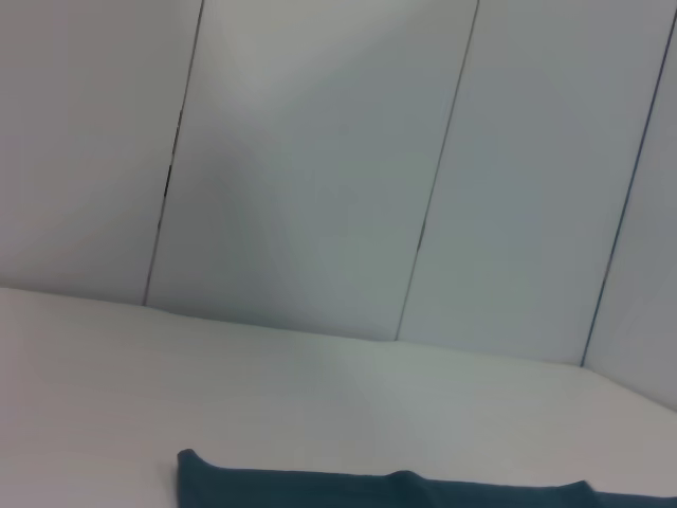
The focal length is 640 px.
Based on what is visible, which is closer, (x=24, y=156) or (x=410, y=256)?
(x=24, y=156)

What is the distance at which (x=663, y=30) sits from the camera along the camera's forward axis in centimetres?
113.8

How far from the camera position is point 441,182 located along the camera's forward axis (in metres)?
1.028

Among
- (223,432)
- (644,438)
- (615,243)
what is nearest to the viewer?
(223,432)

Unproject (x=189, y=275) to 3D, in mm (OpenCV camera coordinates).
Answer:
(-199, 24, 906)

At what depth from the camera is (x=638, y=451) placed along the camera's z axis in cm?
78.5

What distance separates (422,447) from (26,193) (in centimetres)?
56.7

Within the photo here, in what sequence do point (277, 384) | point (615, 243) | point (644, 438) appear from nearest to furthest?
point (277, 384) → point (644, 438) → point (615, 243)

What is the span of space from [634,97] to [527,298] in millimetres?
400

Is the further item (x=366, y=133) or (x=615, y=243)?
(x=615, y=243)

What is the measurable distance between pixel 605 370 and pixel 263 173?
0.711m

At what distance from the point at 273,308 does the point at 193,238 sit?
0.525 ft

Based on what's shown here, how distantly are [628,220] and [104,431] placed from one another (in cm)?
98.7

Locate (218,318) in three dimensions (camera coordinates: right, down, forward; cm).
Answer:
(-16.3, 8.6, 93.2)

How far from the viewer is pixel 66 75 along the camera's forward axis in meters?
0.801

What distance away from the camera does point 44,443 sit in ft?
1.554

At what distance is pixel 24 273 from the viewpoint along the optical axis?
2.714 feet

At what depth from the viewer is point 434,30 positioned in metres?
0.971

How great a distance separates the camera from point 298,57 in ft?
2.964

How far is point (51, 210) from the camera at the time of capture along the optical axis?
82.5 centimetres

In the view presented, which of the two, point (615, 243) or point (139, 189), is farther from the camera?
point (615, 243)

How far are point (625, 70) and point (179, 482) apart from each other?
3.378ft

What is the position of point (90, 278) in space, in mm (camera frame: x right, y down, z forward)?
(-318, 27, 857)
